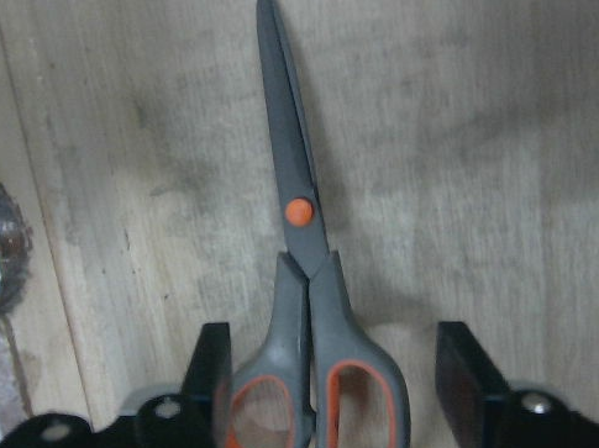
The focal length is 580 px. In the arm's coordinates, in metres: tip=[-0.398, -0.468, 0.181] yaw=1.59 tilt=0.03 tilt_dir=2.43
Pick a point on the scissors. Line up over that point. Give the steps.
Scissors: at (298, 212)
Where the gripper would land: (326, 287)
Error right in the picture ≈ -0.009 m
Error up in the picture ≈ 0.027 m
Picture right, in the arm's axes = (cos(yaw), sin(yaw)) = (cos(1.59), sin(1.59)) = (-0.019, 1.000)
Picture up, in the arm's axes = (-sin(yaw), cos(yaw)) = (-1.000, -0.019)
Move = error right × picture right + error up × picture up = -0.009 × (-0.019, 1.000) + 0.027 × (-1.000, -0.019) = (-0.027, -0.010) m
Target = tip + move = (-0.398, -0.468) + (-0.027, -0.010) = (-0.425, -0.478) m
Distance to move = √((-0.027)² + (-0.010)²) = 0.029 m
Lined up before the move (within 0.02 m)? 0.029 ≥ 0.02, so no
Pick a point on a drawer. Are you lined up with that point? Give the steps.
Drawer: at (505, 132)
Where the gripper would land: (326, 287)
Error right in the picture ≈ 0.066 m
Error up in the picture ≈ 0.054 m
Picture right, in the arm's axes = (cos(yaw), sin(yaw)) = (cos(1.59), sin(1.59)) = (-0.019, 1.000)
Picture up, in the arm's axes = (-sin(yaw), cos(yaw)) = (-1.000, -0.019)
Move = error right × picture right + error up × picture up = 0.066 × (-0.019, 1.000) + 0.054 × (-1.000, -0.019) = (-0.055, 0.065) m
Target = tip + move = (-0.398, -0.468) + (-0.055, 0.065) = (-0.453, -0.403) m
Distance to move = √((-0.055)² + 0.065²) = 0.085 m
Lined up (within 0.02 m)? 0.085 ≥ 0.02, so no
